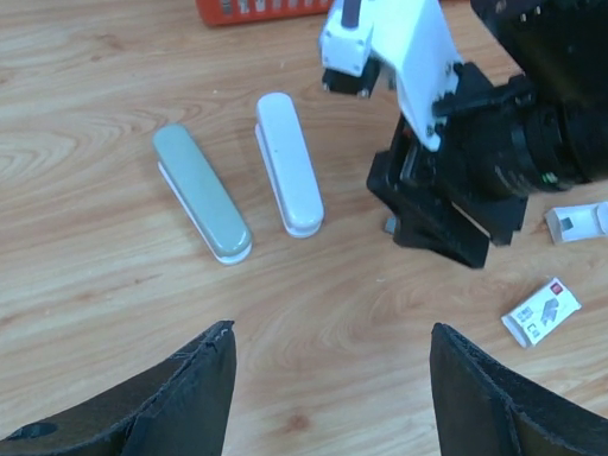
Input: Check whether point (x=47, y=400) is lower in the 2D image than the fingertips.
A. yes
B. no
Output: A. yes
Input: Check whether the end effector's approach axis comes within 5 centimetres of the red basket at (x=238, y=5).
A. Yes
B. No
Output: B. No
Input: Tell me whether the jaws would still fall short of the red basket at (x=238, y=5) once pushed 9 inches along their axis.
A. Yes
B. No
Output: A. Yes
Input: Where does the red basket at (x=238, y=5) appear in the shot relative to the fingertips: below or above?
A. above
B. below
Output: A. above
